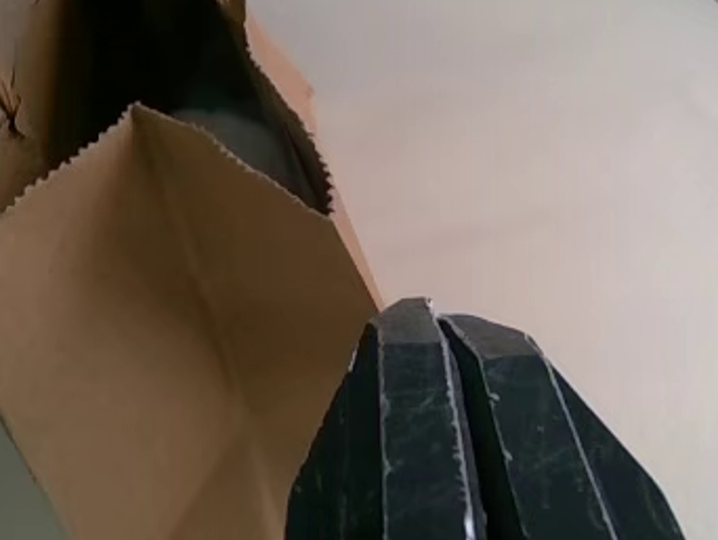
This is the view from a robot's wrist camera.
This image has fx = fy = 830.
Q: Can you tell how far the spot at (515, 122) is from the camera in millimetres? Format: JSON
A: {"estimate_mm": 340}
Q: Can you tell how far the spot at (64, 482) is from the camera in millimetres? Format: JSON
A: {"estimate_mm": 160}
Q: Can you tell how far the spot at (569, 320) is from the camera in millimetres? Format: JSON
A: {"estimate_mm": 281}
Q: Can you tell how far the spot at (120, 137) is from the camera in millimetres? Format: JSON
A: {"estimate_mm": 145}
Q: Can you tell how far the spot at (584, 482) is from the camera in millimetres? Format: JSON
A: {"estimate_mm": 64}
